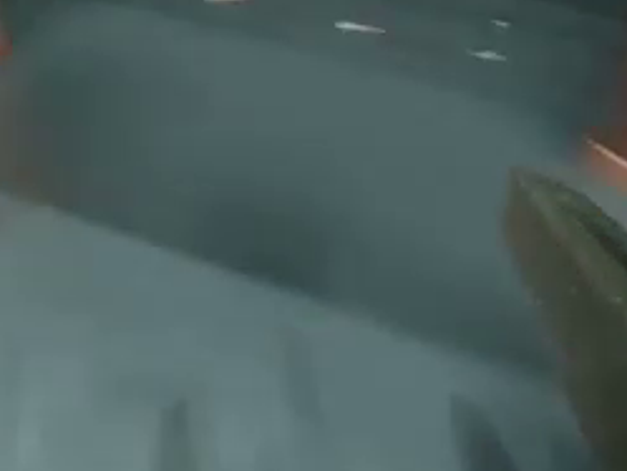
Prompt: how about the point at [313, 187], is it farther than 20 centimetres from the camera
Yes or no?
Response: Yes.

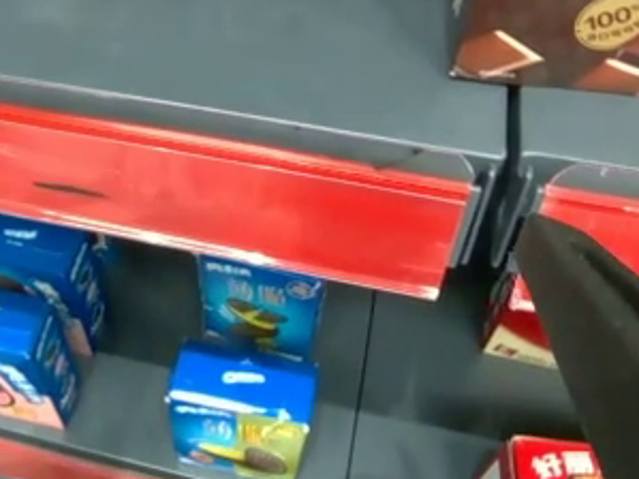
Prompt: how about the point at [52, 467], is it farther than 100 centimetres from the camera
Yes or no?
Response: No.

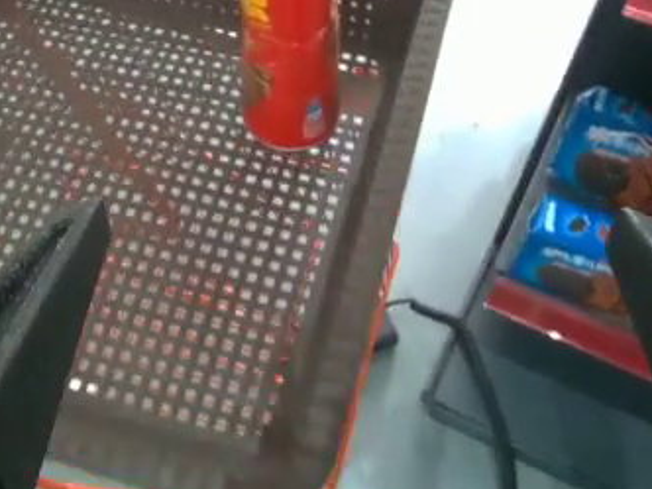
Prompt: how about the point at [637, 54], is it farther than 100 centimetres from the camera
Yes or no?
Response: No.

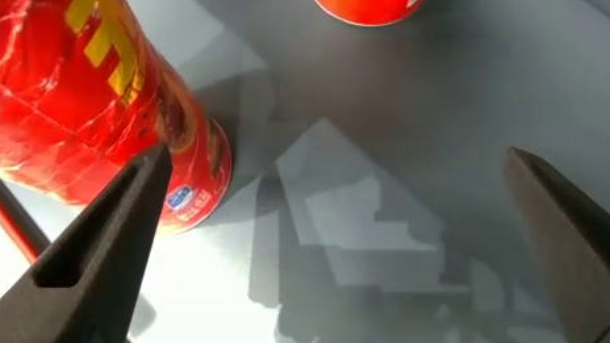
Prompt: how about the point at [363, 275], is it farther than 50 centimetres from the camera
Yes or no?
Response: No.

